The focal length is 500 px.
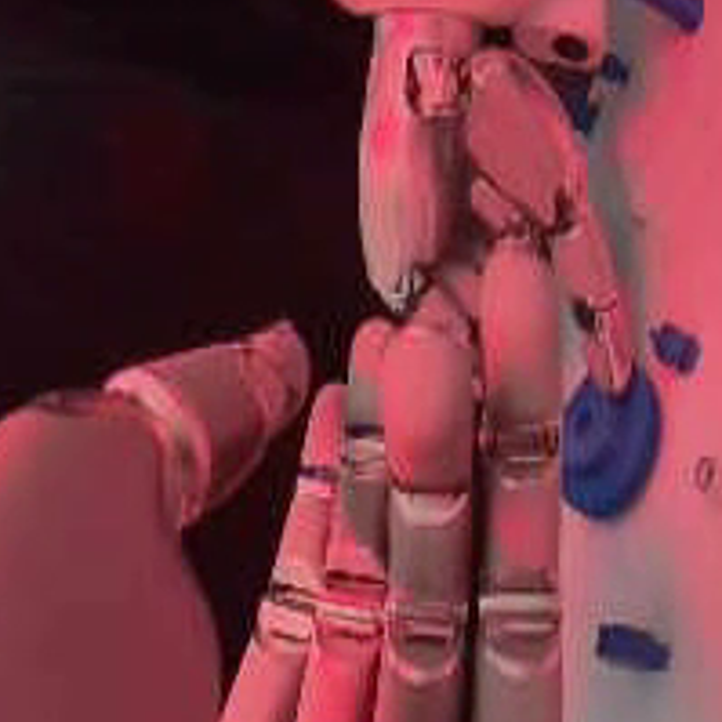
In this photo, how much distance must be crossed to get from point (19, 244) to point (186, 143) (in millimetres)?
392

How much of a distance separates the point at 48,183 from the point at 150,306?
0.369 meters

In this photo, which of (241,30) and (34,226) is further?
(241,30)

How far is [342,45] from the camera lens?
1.250 metres

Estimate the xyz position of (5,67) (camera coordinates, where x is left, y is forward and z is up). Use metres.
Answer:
(0.882, 1.056, 0.707)

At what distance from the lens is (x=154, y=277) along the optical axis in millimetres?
853

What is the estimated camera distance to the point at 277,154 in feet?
3.396

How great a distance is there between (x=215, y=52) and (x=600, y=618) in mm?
1257

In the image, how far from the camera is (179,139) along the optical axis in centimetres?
100.9

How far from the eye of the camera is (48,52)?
109.4 centimetres

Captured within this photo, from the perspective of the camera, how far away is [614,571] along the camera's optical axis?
0.741 ft

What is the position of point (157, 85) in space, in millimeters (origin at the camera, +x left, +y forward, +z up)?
(439, 1078, 548)

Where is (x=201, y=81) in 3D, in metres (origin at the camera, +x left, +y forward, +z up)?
(0.338, 1.100, 0.546)

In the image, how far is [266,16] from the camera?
4.104 ft

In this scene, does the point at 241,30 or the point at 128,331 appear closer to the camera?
the point at 128,331

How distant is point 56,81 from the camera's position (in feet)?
3.426

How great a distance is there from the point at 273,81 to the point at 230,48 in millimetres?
153

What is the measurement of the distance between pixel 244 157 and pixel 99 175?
305mm

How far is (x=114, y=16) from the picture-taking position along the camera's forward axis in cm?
118.1

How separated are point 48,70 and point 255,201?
2.220ft
